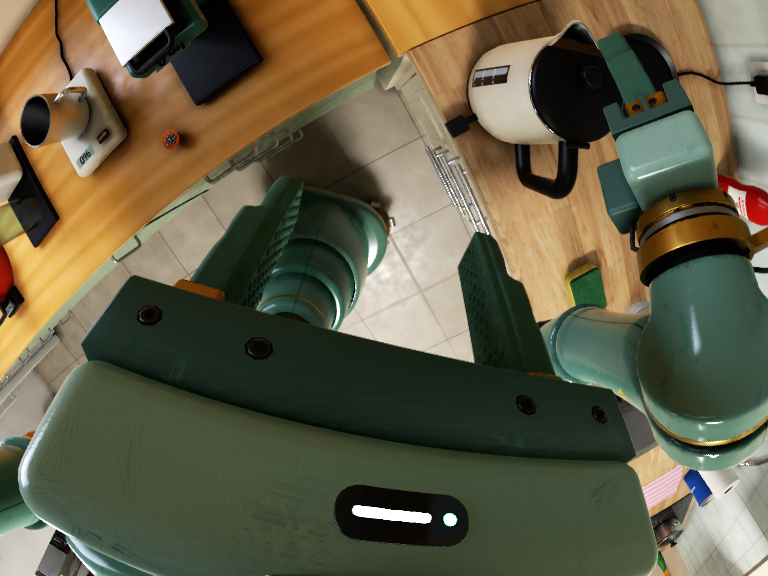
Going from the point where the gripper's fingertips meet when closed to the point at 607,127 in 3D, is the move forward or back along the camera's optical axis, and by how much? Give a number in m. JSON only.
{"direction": "forward", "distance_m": 0.181}

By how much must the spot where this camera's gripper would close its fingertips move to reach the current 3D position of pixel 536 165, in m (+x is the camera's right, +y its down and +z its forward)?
(0.245, -0.172, 0.397)

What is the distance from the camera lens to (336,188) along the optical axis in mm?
1447

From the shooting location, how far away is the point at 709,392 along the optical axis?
104mm

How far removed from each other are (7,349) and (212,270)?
1376 millimetres

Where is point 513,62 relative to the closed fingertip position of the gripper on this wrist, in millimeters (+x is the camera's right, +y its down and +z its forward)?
(145, -228, 201)

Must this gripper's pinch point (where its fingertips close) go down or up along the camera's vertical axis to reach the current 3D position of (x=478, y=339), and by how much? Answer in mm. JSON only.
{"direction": "down", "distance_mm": 43}

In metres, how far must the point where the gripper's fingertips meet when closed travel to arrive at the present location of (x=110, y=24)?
0.456

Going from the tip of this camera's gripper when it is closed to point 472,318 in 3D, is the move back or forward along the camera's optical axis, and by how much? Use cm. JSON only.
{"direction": "back", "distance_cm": 2.0}

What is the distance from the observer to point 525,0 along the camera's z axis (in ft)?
1.400

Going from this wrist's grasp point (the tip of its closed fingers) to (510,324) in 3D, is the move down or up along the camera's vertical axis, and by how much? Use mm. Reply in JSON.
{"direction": "down", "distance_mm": 37}

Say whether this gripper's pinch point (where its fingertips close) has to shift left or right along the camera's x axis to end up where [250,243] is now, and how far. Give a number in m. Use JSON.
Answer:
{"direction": "left", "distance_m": 0.038}

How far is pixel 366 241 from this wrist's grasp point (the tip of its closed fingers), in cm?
108.9

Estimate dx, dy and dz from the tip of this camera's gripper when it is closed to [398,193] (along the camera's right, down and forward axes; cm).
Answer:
(5.7, -35.2, 131.5)

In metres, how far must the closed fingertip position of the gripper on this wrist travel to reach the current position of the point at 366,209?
1.122

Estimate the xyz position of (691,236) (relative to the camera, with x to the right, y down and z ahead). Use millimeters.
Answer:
(138, -23, 127)

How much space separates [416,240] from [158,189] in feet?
3.630

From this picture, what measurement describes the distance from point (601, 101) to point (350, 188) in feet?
3.960

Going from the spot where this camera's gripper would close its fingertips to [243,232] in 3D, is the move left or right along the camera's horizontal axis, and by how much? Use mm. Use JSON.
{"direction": "left", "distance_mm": 41}

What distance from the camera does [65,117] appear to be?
16.70 inches
